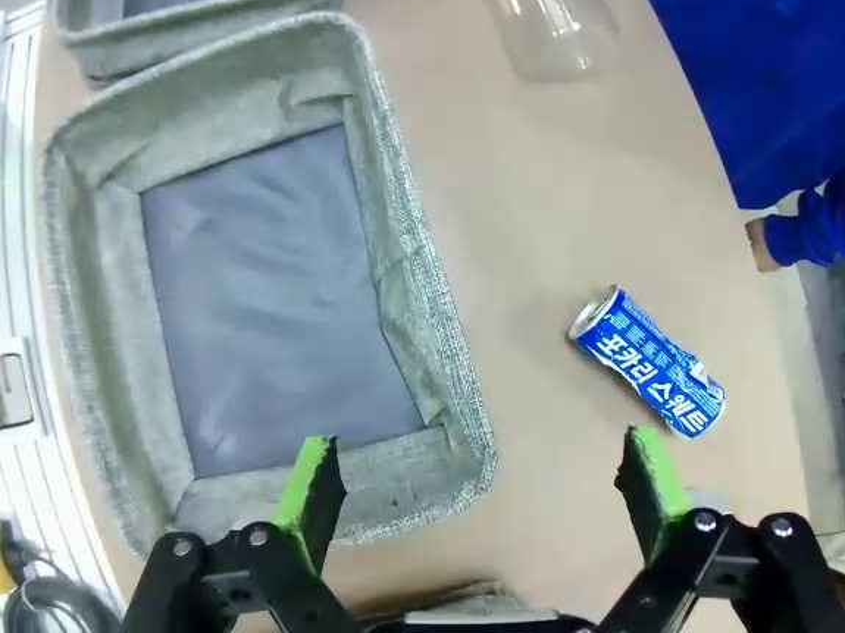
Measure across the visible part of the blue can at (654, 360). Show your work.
Physical span ≈ 4.3 cm
Opposite edges: (631, 385), (672, 341)
Span in pixels = sqrt((672 - 631)^2 + (385 - 341)^2) = 60 px
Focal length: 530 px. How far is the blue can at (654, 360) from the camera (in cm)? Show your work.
Distance from the camera = focal length * physical span / span in pixels = 530 * 4.3 / 60 = 38.0 cm
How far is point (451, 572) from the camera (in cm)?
34.4
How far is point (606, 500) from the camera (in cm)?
37.9
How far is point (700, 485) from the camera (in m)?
0.400
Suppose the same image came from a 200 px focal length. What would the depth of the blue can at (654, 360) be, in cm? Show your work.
Distance from the camera = focal length * physical span / span in pixels = 200 * 4.3 / 60 = 14.3 cm
